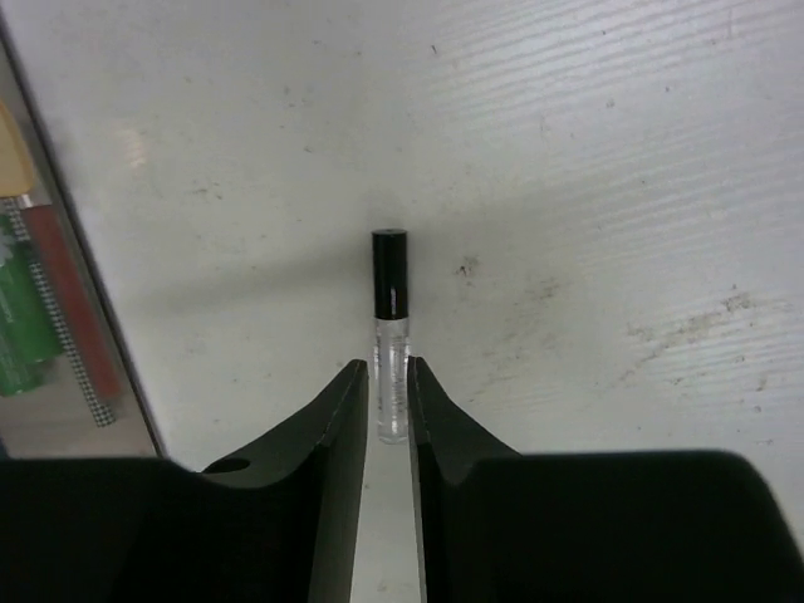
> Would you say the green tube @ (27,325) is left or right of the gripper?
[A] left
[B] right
A
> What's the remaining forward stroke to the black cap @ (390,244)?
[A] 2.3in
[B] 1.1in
A
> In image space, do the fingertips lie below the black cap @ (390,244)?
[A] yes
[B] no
A
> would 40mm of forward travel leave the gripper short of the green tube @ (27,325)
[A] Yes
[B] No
A
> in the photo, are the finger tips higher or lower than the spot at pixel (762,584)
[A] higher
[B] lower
A
